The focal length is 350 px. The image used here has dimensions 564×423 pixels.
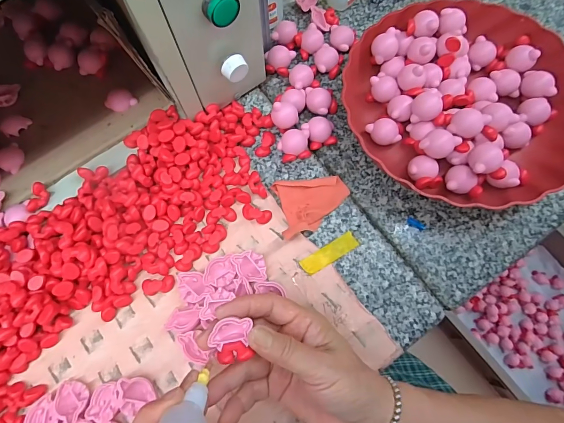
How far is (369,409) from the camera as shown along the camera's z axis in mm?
272

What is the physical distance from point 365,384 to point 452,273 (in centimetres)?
15.7

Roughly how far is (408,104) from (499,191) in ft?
0.42

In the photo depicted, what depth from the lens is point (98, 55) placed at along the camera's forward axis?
38.7 cm

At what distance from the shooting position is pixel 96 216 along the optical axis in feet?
1.15

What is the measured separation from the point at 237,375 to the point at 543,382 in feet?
3.56

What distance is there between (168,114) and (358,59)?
0.23 m

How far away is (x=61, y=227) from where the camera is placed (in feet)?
1.12

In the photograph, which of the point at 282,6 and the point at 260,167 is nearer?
the point at 260,167

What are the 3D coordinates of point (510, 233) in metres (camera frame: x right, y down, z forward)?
(0.232, 0.020, 0.375)

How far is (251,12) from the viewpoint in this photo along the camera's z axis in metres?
0.31

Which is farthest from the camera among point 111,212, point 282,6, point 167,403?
point 282,6

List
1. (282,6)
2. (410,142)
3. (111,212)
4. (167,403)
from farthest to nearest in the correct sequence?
(282,6), (410,142), (111,212), (167,403)

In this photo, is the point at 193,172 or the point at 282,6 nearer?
the point at 193,172

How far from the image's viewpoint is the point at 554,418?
0.31 metres

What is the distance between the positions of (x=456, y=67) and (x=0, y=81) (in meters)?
0.54

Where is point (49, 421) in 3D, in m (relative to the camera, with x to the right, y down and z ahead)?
(-0.203, 0.181, 0.309)

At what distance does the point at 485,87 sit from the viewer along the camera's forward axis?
0.39m

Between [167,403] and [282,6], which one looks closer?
[167,403]

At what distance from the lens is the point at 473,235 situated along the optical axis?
374 millimetres

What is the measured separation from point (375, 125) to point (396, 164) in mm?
48

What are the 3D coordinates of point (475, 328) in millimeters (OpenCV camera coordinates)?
(537, 322, 1043)

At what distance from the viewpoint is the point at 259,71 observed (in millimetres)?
394
